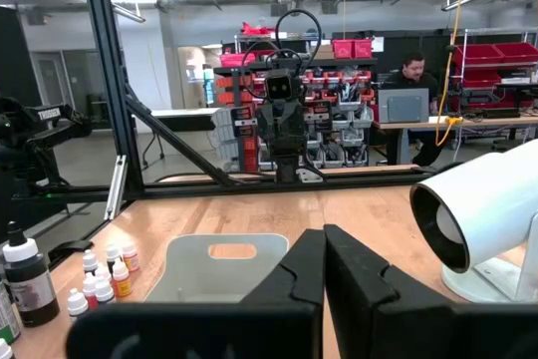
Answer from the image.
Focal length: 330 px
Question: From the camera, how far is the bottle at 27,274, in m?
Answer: 0.343 meters

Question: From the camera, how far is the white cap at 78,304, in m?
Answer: 0.343 meters

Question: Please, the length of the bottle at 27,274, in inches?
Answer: 4.7 inches

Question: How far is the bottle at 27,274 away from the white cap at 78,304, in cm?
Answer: 6.3 centimeters

